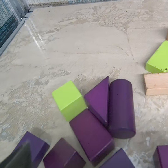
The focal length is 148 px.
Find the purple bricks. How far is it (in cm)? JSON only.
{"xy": [95, 136], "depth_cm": 15.5}
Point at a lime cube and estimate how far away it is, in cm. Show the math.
Pixel: (68, 100)
Endpoints: (60, 87), (78, 114)
Span in pixels = sqrt((78 - 60)**2 + (114 - 87)**2) = 32 px
Real span ~ 4.0 cm
Distance = focal length * real span / span in pixels = 148 * 4.0 / 32 = 18.5 cm
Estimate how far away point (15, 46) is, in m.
0.311
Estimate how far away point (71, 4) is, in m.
0.442
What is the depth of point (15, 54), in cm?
29.3
